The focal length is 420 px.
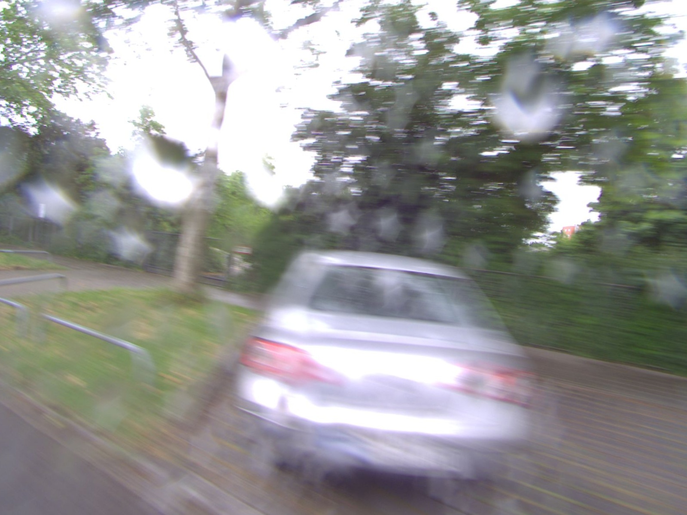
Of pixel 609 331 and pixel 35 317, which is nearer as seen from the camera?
pixel 35 317

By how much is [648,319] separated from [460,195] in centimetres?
385

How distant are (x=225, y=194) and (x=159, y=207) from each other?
350cm

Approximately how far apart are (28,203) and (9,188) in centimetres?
495

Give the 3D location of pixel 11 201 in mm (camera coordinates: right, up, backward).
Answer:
(-16215, 2651, -21469)

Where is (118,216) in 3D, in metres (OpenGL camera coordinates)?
(-8.16, 1.42, -15.78)

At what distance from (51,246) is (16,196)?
21.0 ft

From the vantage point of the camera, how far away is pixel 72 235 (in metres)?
17.3

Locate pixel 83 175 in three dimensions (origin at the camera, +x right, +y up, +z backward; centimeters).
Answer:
(-1158, 353, -1950)

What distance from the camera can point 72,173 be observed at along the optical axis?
62.3 feet

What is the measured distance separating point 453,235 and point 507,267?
2.13 meters

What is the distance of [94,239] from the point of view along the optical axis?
16279 millimetres

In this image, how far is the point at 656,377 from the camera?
621cm

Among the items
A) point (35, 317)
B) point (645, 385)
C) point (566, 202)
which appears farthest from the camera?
point (566, 202)

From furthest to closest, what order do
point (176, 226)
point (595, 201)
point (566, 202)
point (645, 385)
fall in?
point (595, 201) → point (176, 226) → point (566, 202) → point (645, 385)

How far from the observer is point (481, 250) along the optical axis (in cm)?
982

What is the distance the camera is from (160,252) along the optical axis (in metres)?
15.3

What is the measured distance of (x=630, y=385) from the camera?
5575 millimetres

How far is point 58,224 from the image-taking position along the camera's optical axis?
21059 mm

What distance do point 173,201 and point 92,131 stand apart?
8.78 metres

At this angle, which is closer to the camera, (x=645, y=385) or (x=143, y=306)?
(x=645, y=385)

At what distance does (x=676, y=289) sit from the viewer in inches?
258

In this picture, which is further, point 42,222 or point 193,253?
point 42,222
